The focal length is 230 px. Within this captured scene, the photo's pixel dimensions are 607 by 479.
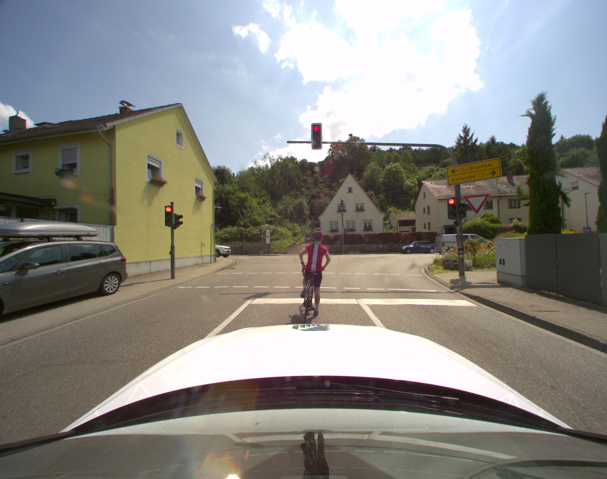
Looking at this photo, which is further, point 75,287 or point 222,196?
point 222,196

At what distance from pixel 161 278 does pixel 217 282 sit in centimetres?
304

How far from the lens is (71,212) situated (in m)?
10.1

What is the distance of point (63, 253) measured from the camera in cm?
573

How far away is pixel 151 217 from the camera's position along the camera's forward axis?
11.3 metres

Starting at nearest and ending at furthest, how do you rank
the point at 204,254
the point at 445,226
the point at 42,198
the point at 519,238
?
the point at 519,238 → the point at 42,198 → the point at 204,254 → the point at 445,226

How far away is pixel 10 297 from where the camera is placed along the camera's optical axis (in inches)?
181

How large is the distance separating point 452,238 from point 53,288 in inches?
976

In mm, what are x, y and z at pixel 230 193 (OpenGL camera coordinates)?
(-14458, 8311, -42391)

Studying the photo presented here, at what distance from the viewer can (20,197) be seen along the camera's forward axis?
350 inches

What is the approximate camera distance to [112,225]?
934 cm

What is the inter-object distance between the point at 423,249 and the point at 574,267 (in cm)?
2082

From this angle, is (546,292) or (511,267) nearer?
(546,292)

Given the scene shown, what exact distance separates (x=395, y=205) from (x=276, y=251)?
49.3 metres

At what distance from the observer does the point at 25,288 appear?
4700mm

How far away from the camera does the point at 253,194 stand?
220ft

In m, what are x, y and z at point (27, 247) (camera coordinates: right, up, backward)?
(-6.24, -0.19, -5.05)

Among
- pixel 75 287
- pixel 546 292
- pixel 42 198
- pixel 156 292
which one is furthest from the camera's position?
pixel 42 198

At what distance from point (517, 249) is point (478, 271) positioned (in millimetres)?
3508

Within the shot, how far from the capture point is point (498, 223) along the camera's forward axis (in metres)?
27.2

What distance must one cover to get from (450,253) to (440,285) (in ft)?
17.3

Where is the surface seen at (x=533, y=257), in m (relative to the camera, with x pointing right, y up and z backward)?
(5.95, -0.51, -5.99)

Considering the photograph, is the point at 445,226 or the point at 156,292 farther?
the point at 445,226
